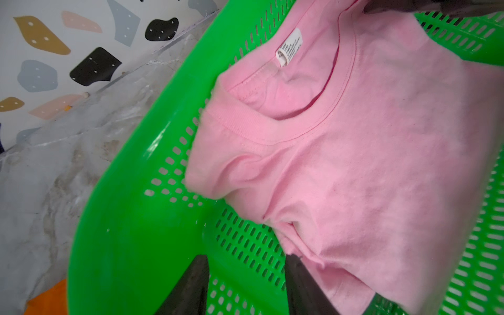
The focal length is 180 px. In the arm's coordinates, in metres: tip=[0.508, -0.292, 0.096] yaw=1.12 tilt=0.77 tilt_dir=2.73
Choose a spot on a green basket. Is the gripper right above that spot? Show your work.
Green basket: at (147, 224)
Where the gripper would land: (253, 244)
Offset right in the image ~ -0.066 m
Offset up in the image ~ 0.018 m
Image right, in the arm's axes = (cos(yaw), sin(yaw)) = (cos(1.12), sin(1.12)) = (0.436, 0.900)
Image up, in the arm's axes = (-sin(yaw), cos(yaw)) = (-0.900, 0.436)
Move = offset right * image right + offset up * image up = -0.066 * (0.436, 0.900) + 0.018 * (-0.900, 0.436) = (-0.045, -0.052) m
Goal = tip + move = (0.508, -0.292) + (-0.045, -0.052) = (0.463, -0.344) m
Length of the move = sqrt((-0.045)**2 + (-0.052)**2) = 0.069 m
Lined up (within 0.02 m)? 0.069 >= 0.02, so no
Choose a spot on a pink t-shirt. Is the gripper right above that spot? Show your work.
Pink t-shirt: at (345, 145)
Where the gripper would land: (253, 244)
Offset right in the image ~ 0.087 m
Offset up in the image ~ 0.081 m
Image right, in the arm's axes = (cos(yaw), sin(yaw)) = (cos(1.12), sin(1.12)) = (0.436, 0.900)
Image up, in the arm's axes = (-sin(yaw), cos(yaw)) = (-0.900, 0.436)
Move = offset right * image right + offset up * image up = 0.087 * (0.436, 0.900) + 0.081 * (-0.900, 0.436) = (-0.035, 0.114) m
Goal = tip + move = (0.508, -0.292) + (-0.035, 0.114) = (0.473, -0.178) m
Length of the move = sqrt((-0.035)**2 + 0.114**2) = 0.119 m
Lined up (within 0.02 m)? 0.119 >= 0.02, so no
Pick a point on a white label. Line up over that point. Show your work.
White label: at (286, 53)
Where the gripper would land: (253, 244)
Offset right in the image ~ 0.032 m
Offset up in the image ~ 0.151 m
Image right, in the arm's axes = (cos(yaw), sin(yaw)) = (cos(1.12), sin(1.12)) = (0.436, 0.900)
Image up, in the arm's axes = (-sin(yaw), cos(yaw)) = (-0.900, 0.436)
Move = offset right * image right + offset up * image up = 0.032 * (0.436, 0.900) + 0.151 * (-0.900, 0.436) = (-0.122, 0.095) m
Goal = tip + move = (0.508, -0.292) + (-0.122, 0.095) = (0.386, -0.197) m
Length of the move = sqrt((-0.122)**2 + 0.095**2) = 0.155 m
Lined up before moving (within 0.02 m)? 0.155 >= 0.02, so no
